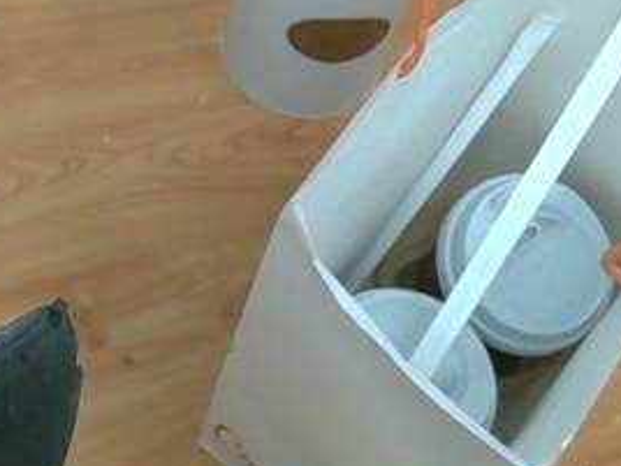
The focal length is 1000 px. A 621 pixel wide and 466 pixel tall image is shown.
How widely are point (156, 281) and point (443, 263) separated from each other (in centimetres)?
17.4

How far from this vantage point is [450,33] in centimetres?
34.9

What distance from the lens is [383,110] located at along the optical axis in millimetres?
335

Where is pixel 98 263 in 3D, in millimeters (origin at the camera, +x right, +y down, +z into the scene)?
(-117, 16, 568)

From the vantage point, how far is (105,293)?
0.561 metres

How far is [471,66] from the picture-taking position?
40.9cm

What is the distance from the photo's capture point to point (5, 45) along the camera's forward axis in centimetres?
62.2

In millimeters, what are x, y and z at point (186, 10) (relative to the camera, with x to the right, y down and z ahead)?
(-79, -145, 655)

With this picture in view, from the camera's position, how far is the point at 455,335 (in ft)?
1.480

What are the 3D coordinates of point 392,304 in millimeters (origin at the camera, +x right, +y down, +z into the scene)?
(38, 32, 451)

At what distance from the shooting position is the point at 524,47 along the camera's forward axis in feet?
1.501

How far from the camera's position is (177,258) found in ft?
1.896

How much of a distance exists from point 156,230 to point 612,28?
28.2 centimetres

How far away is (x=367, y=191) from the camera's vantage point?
1.264 feet
